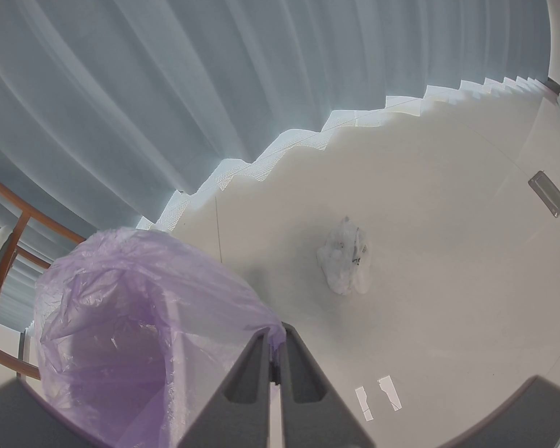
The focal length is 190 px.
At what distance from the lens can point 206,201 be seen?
545 millimetres

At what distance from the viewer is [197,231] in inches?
19.12

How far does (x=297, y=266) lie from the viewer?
1.100 ft

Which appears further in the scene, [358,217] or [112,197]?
[112,197]

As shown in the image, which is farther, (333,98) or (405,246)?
(333,98)

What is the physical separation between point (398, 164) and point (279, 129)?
355 mm

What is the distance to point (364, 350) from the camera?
0.22m

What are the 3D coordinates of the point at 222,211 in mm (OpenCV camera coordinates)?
(-153, -35, 490)

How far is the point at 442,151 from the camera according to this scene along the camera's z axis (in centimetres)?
35.0

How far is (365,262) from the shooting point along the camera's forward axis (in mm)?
246

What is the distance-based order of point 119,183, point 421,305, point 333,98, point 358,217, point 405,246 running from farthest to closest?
point 333,98 → point 119,183 → point 358,217 → point 405,246 → point 421,305

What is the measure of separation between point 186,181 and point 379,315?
56.5 cm

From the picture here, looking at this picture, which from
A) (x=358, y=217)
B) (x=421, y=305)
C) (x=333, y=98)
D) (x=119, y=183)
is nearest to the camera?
(x=421, y=305)

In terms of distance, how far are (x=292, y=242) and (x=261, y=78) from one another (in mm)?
426

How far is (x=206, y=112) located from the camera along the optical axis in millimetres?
422

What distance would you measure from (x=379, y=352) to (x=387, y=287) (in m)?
0.10

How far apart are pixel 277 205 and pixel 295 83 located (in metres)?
0.32

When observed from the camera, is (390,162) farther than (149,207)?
No

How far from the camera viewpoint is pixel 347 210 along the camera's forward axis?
1.182ft

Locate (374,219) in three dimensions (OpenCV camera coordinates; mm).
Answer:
(178, -10, 331)

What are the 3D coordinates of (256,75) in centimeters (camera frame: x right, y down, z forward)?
(-5.9, -38.4, 41.0)

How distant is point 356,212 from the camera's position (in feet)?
1.15

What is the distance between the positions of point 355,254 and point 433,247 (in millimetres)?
159
